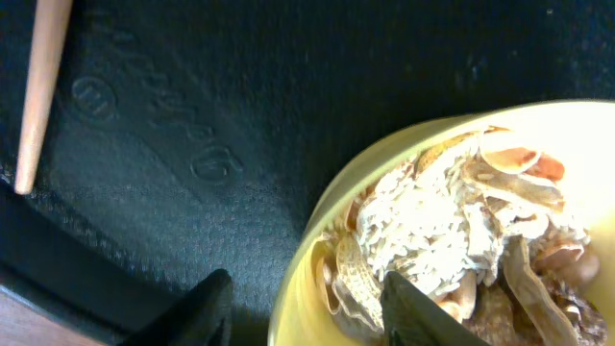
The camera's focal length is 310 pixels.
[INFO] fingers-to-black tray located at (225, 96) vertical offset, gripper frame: up by 52mm
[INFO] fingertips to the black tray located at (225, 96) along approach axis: 29mm
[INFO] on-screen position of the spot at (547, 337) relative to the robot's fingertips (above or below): below
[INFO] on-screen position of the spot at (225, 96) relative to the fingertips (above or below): above
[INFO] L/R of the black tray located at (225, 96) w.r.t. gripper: left
